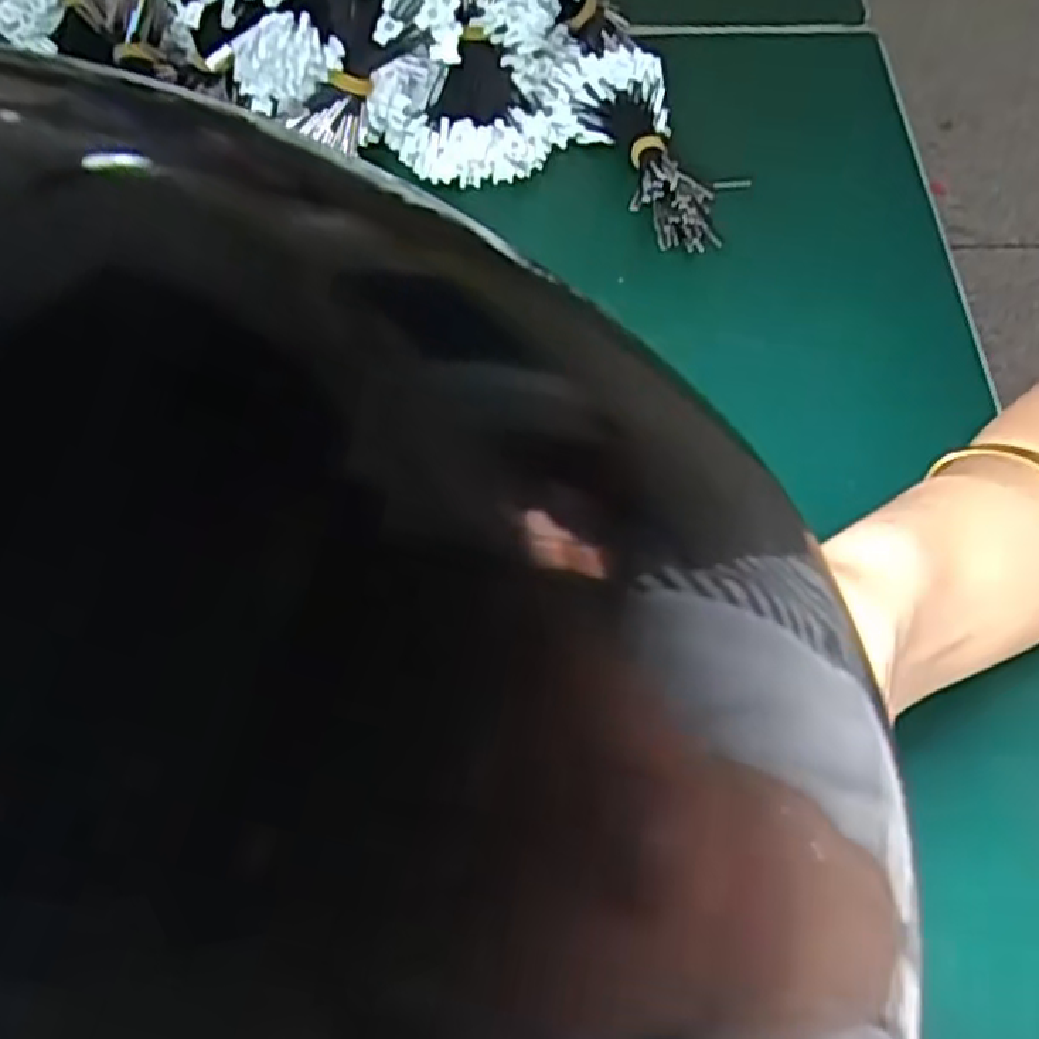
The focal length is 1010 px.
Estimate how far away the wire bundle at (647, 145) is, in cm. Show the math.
Edges: (614, 36), (709, 250)
Real span ≈ 9.8 cm
Apparent span = sqrt((709 - 614)^2 + (250 - 36)^2) = 234 px
Depth = focal length * real span / apparent span = 1010 * 9.8 / 234 = 42.3 cm
